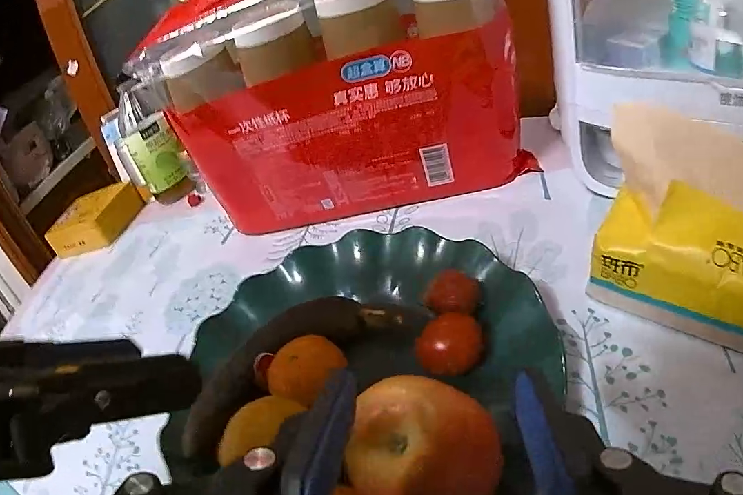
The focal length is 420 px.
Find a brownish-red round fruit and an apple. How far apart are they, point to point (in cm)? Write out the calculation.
Brownish-red round fruit: pixel (451, 342), depth ≈ 21.9 cm
Apple: pixel (424, 457), depth ≈ 14.3 cm
Offset in the image plane ≈ 3.3 cm
Depth offset = 21.9 - 14.3 = 7.6 cm
Total distance = sqrt(offset in the image plane^2 + depth offset^2) = sqrt(3.3^2 + 7.6^2) = 8.3 cm
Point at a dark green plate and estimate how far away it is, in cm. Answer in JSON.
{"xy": [370, 267], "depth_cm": 29.8}
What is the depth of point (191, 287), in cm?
35.0
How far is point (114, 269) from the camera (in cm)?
41.2
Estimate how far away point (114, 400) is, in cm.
9.1
